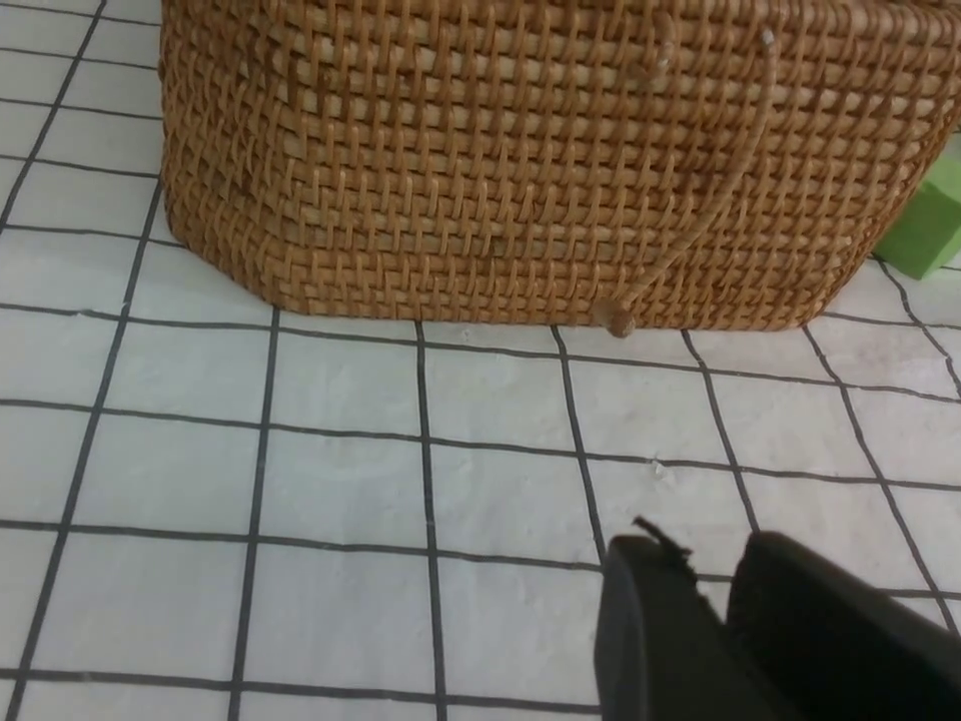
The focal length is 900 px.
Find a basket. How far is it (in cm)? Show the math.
Pixel: (506, 170)
Edge pixels: (161, 168), (929, 168)
Apparent size = 929 - 161 = 768 px
Actual size ≈ 25.1 cm
Depth = focal length * actual size / apparent size = 900 * 25.1 / 768 = 29.4 cm
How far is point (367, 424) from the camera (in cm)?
27.7
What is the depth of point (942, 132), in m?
0.281
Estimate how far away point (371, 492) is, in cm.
25.9
